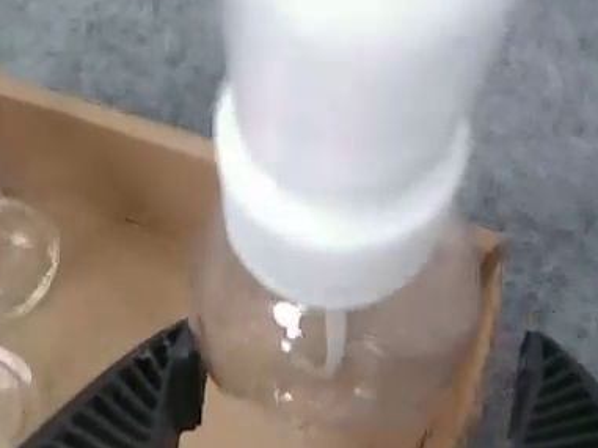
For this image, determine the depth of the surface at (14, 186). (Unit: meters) 0.220
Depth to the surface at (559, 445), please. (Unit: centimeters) 9.5
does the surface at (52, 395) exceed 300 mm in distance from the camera No.
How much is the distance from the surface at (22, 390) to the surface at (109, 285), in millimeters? 37
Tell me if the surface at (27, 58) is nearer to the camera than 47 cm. Yes.
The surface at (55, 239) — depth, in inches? 8.5
